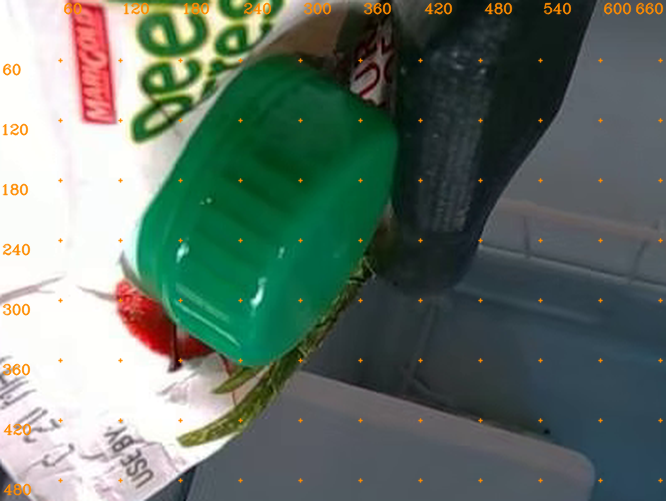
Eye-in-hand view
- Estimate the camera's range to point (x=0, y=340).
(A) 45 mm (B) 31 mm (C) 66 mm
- (C) 66 mm
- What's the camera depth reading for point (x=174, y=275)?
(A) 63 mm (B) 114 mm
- (A) 63 mm
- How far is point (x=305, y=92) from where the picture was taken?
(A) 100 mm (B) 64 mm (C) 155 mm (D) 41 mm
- (B) 64 mm
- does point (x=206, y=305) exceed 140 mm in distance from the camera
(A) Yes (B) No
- (B) No
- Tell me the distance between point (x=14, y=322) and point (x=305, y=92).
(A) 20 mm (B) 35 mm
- (B) 35 mm
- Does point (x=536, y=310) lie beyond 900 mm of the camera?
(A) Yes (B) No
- (B) No
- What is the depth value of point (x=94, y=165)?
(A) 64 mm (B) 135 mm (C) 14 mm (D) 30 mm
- (A) 64 mm
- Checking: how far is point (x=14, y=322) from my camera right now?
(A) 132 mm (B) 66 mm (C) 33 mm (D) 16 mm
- (B) 66 mm
